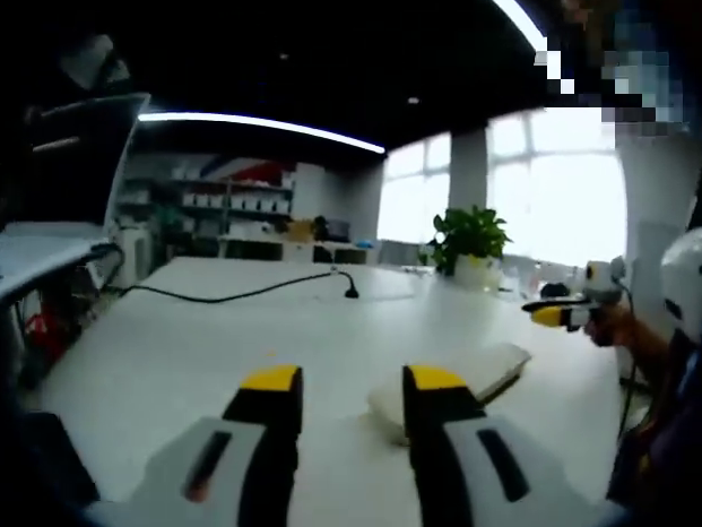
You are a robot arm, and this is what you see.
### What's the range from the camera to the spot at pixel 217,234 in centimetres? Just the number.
418.8

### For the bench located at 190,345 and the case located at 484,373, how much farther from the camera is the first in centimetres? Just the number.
3.0

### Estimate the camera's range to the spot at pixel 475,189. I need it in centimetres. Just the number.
257.8

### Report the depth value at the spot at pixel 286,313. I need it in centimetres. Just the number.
40.2

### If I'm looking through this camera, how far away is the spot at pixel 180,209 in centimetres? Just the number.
374.0

